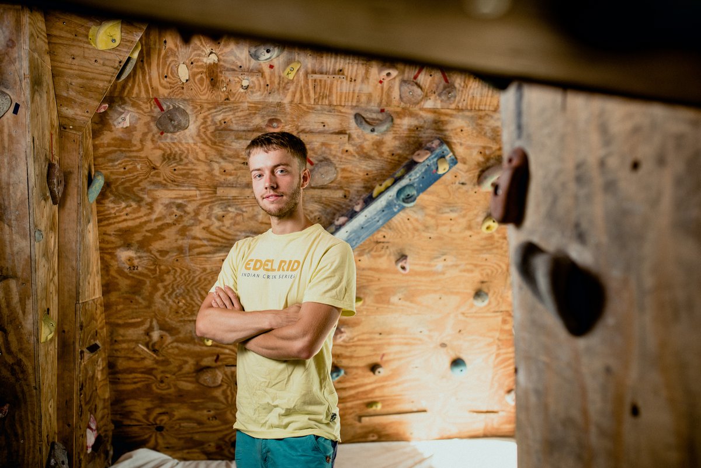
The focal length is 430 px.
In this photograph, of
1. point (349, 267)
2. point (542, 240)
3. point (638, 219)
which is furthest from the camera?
point (349, 267)

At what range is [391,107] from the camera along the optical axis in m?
2.30

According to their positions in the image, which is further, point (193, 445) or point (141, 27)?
point (193, 445)

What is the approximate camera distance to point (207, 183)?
234 cm

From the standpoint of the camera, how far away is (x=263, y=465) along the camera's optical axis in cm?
149

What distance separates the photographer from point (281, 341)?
1461mm

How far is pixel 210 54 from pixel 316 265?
1238 millimetres

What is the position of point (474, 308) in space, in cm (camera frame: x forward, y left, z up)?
(274, -80, -48)

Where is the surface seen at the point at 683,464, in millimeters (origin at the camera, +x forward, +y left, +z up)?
(343, -268, -186)

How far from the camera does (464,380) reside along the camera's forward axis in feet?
9.39

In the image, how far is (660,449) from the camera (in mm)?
353

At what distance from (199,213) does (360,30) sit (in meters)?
2.24

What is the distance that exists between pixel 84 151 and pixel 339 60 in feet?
4.39

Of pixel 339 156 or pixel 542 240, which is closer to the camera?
pixel 542 240

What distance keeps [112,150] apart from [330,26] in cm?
231

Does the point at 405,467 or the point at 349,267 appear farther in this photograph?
the point at 405,467

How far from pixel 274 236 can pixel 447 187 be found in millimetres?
1172

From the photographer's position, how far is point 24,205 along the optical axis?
65.4 inches

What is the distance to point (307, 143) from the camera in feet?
7.58

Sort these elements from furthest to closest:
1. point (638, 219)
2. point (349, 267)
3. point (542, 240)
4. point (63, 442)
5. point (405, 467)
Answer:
point (405, 467)
point (63, 442)
point (349, 267)
point (542, 240)
point (638, 219)

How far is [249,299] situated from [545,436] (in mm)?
1332

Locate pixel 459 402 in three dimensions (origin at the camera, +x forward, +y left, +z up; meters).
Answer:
(2.88, -0.74, -1.14)

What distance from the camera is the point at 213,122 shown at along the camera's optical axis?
2238 millimetres
